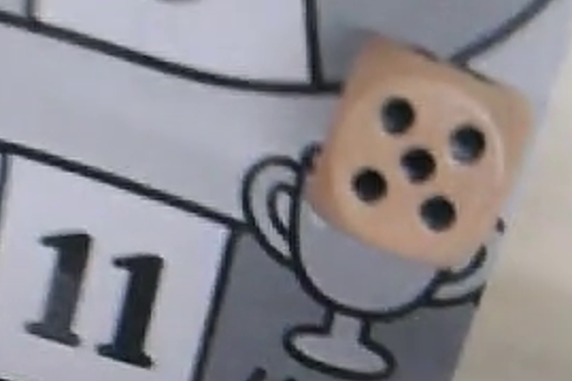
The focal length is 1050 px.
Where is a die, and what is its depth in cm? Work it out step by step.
Position in the image: (422, 152)
Opposite edges: (384, 250), (454, 67)
Size in the image = sqrt((454 - 384)**2 + (250 - 67)**2) = 196 px
Physical size ~ 3.0 cm
Depth = focal length * physical size / size in the image = 1050 * 3.0 / 196 = 16.1 cm
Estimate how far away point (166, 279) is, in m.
0.205
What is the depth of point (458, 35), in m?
0.184
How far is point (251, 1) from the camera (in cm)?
18.8
